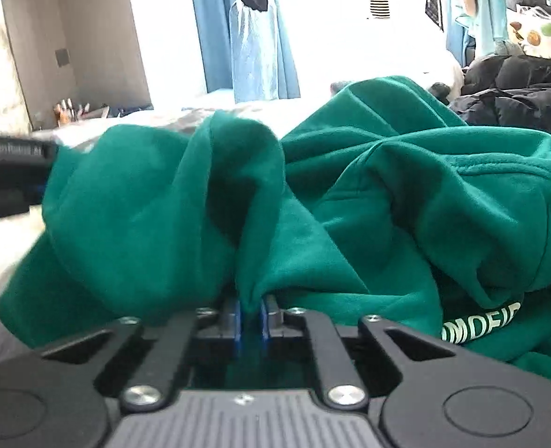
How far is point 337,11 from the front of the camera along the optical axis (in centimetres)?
196.0

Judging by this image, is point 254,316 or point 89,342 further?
point 254,316

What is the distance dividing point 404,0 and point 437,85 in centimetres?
147.0

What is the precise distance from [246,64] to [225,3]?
2.626ft

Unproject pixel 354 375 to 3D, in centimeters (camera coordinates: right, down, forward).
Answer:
(1.6, 3.0, 6.4)

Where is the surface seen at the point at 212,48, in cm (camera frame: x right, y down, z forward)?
(-41.0, -118.8, 212.1)

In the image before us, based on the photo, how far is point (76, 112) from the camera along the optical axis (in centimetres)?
153.4

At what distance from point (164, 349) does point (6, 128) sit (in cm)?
156.7

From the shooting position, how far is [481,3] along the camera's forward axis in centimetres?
106.4

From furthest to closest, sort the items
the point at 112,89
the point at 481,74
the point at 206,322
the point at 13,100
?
the point at 112,89, the point at 13,100, the point at 481,74, the point at 206,322

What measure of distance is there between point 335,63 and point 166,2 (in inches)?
46.65

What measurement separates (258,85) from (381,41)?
103.3 centimetres

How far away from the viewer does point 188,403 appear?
5.4 cm

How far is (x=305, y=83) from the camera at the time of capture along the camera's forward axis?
7.519 feet

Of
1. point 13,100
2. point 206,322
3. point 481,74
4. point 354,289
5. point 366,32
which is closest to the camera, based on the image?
point 206,322

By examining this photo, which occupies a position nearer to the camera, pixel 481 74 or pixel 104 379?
pixel 104 379

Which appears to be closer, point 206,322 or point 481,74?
point 206,322

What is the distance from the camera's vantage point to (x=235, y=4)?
1380 mm

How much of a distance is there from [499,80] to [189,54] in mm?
1875

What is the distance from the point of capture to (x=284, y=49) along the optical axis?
206.2 centimetres

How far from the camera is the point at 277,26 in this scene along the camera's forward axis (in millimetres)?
1707

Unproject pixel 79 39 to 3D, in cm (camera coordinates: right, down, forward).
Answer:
(-100.6, -96.1, 141.7)

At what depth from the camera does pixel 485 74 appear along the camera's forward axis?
2.058 feet
